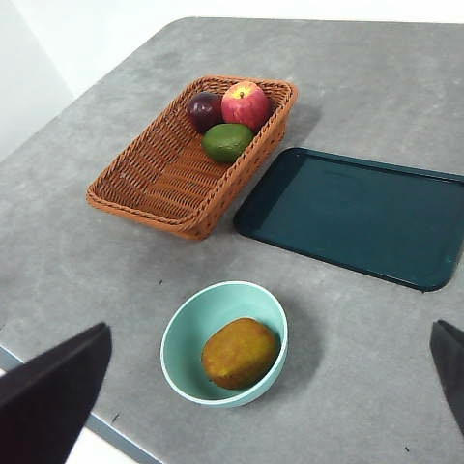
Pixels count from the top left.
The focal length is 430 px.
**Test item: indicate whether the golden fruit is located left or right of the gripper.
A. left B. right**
A

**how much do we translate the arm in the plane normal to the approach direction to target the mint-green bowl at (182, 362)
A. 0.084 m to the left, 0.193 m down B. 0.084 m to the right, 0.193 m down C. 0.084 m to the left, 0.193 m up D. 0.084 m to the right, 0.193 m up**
A

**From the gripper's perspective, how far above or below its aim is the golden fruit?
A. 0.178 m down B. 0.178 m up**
A

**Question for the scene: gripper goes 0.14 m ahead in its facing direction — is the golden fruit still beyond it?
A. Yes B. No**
A

